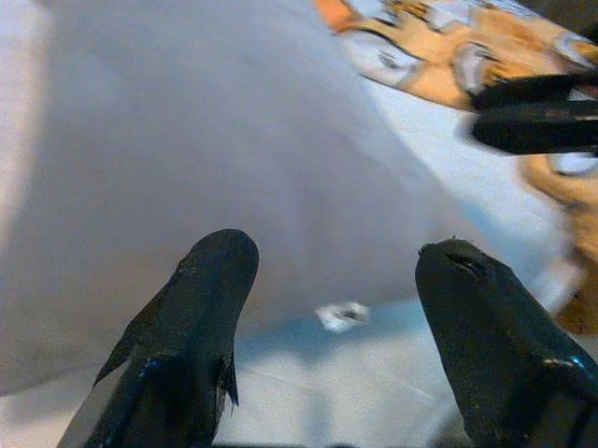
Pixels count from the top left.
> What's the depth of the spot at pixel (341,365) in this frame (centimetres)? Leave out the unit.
26.6
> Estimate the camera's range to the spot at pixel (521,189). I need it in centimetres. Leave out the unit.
42.2
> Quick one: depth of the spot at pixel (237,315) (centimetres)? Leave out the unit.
9.2
